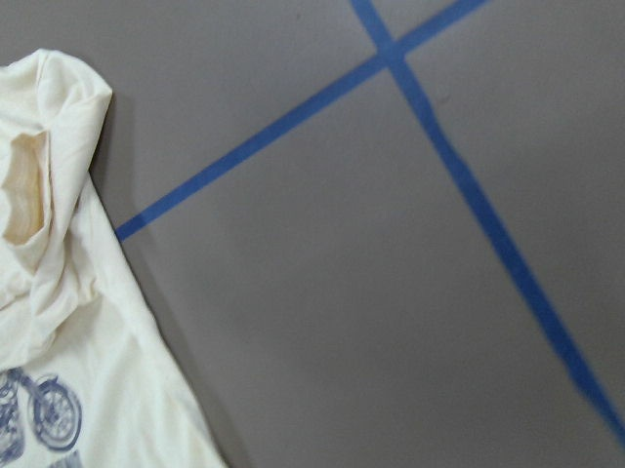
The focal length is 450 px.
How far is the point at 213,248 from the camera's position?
0.918 ft

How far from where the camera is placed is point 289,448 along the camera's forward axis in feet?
0.854

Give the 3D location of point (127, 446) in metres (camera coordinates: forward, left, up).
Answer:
(0.299, 0.123, -0.142)

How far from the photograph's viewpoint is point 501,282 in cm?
22.3

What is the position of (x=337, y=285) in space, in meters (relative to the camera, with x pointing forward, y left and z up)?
(0.252, -0.013, -0.029)

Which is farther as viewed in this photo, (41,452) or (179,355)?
(41,452)

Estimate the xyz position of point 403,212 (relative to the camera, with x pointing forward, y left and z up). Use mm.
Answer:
(240, -48, 11)

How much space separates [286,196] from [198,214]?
6.1 centimetres

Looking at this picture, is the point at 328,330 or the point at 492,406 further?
the point at 328,330

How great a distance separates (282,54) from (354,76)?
0.048 meters

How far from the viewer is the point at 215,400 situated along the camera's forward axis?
0.911 ft

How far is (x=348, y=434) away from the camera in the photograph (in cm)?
24.8

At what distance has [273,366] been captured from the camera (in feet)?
0.867

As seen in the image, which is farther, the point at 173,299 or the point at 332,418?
the point at 173,299

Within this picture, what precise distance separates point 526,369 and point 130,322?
0.765 ft

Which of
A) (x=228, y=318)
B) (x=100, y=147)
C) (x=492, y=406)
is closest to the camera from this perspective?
(x=492, y=406)

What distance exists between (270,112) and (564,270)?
0.179 metres

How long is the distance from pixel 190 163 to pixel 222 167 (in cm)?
2.3

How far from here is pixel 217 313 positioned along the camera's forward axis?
0.912ft

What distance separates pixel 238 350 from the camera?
0.894 feet

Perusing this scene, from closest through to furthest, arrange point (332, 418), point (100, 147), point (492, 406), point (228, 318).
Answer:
point (492, 406) < point (332, 418) < point (228, 318) < point (100, 147)

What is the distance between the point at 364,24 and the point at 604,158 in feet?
0.458

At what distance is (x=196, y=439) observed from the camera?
0.919ft
